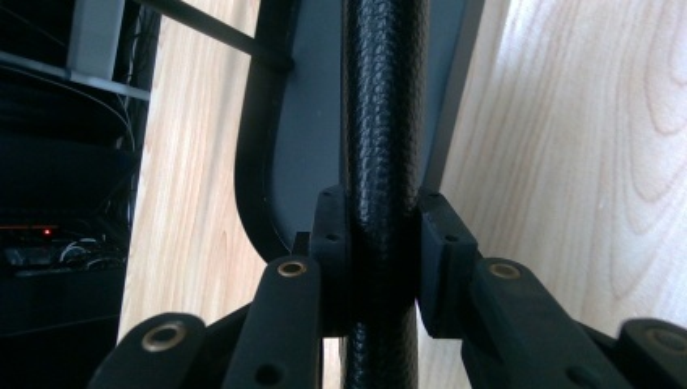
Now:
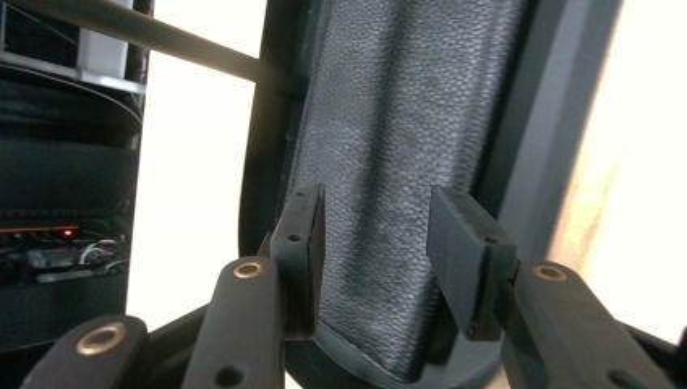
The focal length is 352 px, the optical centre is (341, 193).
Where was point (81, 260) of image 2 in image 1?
[61, 258]
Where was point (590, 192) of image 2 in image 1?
[469, 121]
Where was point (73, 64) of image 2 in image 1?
[63, 64]
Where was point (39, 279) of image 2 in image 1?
[18, 276]
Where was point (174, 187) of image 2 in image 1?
[176, 154]
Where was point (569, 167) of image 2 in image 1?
[456, 107]
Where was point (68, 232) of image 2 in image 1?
[48, 231]
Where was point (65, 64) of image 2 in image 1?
[55, 63]
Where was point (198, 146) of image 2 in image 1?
[199, 118]
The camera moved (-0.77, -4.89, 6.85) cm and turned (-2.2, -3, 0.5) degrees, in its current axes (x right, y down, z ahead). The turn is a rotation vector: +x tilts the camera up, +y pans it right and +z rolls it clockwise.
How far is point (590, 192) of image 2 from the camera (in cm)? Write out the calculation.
In image 1: (469, 121)
Lens distortion: small
Corrected for the turn = (469, 121) rotated by (2.2, 3, -0.5) degrees = (491, 104)
Parallax in x = 491 - 590 = -99 px
Pixels from centre = 491 - 341 = 150 px
Depth = (focal length · move right - pixels from centre · move ahead) / parallax = (352 · (-0.77) - 150 · 6.85) / (-99) = (-271.04 - 1027.5) / (-99) = -1298.54 / (-99) = 13.1 cm
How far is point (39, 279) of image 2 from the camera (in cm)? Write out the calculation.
In image 1: (18, 276)
Lens distortion: small
Corrected for the turn = (18, 276) rotated by (2.2, 3, -0.5) degrees = (53, 261)
Parallax in y = 261 - 279 = -18 px
Pixels from centre = 261 - 193 = 68 px
Depth = (focal length · move down - pixels from centre · move ahead) / parallax = (352 · (-4.89) - 68 · 6.85) / (-18) = (-1721.28 - 465.8) / (-18) = -2187.08 / (-18) = 121.5 cm
